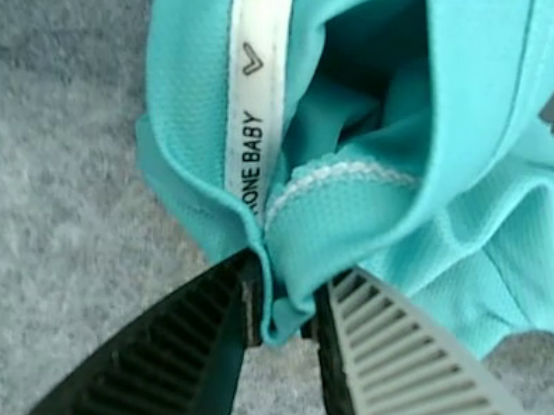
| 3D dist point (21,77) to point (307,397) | 114 mm |
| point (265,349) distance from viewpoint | 177 mm |
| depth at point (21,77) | 162 mm |
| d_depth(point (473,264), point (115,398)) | 63 mm |
